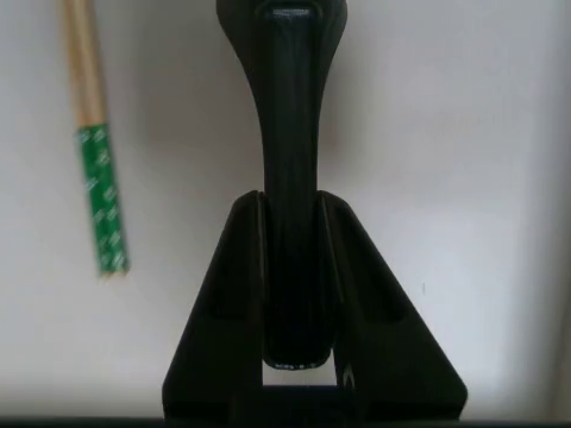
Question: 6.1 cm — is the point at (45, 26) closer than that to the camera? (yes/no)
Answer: no

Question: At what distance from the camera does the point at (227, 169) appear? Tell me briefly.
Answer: Roughly 17.6 cm from the viewpoint.

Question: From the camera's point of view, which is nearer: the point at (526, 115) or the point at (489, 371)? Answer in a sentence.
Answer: The nearer one is the point at (526, 115).

